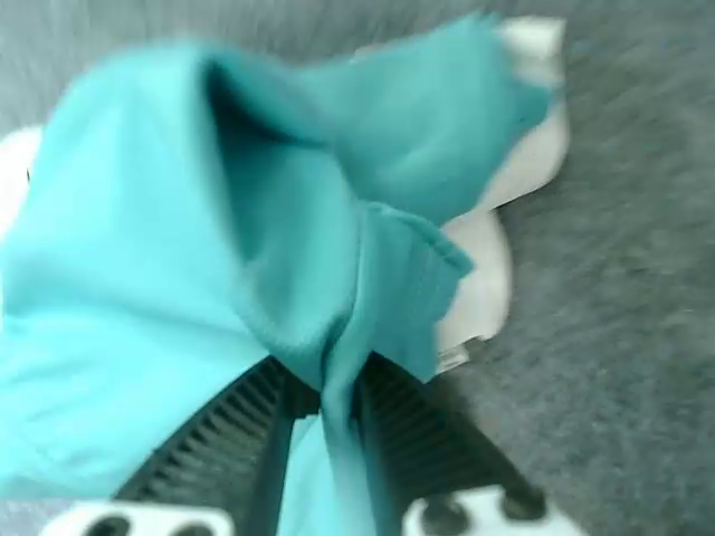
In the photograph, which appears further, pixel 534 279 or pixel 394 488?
pixel 534 279

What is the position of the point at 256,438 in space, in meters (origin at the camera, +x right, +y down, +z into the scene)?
(-0.017, 0.032, 0.094)

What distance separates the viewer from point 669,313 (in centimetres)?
22.4

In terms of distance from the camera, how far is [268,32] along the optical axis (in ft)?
0.70

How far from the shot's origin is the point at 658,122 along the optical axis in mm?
202

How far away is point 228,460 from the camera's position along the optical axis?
8.8cm

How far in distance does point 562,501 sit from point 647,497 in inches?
1.67

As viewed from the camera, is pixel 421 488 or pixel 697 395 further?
pixel 697 395

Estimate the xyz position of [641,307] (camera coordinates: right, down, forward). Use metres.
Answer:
(0.129, 0.019, 0.224)

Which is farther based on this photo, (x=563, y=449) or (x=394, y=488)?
(x=563, y=449)

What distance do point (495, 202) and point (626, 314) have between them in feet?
0.25

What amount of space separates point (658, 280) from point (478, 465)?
0.580ft

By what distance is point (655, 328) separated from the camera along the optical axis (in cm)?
22.7

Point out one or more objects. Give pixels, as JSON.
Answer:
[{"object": "teal shirt", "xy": [169, 223]}]

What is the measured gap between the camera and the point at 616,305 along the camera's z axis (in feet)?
0.74

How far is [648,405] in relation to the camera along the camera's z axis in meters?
0.24

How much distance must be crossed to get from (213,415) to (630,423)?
0.718ft

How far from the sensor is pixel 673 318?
0.23 meters
